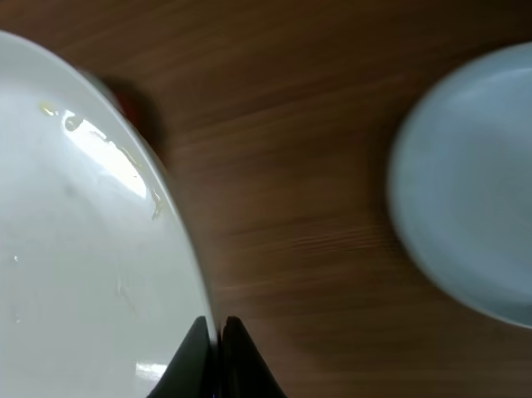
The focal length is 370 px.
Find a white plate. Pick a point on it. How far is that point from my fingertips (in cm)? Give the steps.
Where the fingertips would meet: pixel (216, 334), depth ≈ 9.5 cm
White plate: pixel (486, 162), depth ≈ 24.4 cm
Forward = object depth - fingertip depth = 24.4 - 9.5 = 14.9 cm
Right of the fingertips ≈ 18.2 cm
Down from the fingertips ≈ -6.1 cm
Straight-line distance = √(forward² + right² + down²) = √(14.9² + 18.2² + (-6.1)²) = 24.3 cm
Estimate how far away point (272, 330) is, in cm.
29.0
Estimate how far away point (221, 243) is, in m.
0.310
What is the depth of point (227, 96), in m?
0.320
